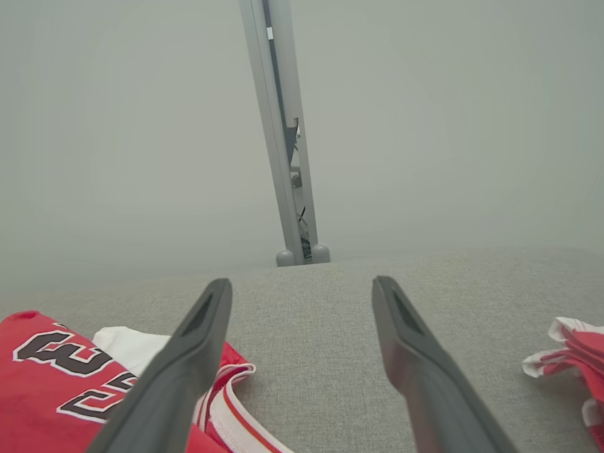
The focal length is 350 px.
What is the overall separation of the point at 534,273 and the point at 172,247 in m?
0.649

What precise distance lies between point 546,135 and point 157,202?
2.442 ft

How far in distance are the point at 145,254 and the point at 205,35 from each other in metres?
0.445

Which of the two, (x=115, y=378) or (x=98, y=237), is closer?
(x=115, y=378)

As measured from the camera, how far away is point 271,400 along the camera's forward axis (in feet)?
0.808

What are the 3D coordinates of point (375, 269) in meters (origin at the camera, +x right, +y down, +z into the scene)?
(0.086, 0.052, 0.413)

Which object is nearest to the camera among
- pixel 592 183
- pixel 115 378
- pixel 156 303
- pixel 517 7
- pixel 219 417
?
pixel 219 417

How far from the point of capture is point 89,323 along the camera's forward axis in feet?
1.218

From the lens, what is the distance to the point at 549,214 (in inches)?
27.80

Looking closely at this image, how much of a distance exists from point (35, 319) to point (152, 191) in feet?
1.417

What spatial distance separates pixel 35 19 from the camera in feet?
1.893

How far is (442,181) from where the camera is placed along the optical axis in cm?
68.5

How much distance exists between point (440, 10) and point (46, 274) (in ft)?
3.073

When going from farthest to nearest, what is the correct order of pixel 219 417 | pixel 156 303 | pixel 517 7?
1. pixel 517 7
2. pixel 156 303
3. pixel 219 417

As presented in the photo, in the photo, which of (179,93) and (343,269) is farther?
(179,93)

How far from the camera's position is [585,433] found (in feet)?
0.654

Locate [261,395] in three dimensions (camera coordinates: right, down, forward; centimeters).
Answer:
(-3.1, 12.7, 25.2)

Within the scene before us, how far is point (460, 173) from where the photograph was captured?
0.678 meters

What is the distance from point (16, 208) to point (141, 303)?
1.706 feet

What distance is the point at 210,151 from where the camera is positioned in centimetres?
66.6

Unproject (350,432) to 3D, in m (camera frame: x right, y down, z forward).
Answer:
(0.031, 0.134, 0.218)

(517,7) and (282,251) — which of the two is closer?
(517,7)

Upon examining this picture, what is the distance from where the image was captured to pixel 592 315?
0.299 meters
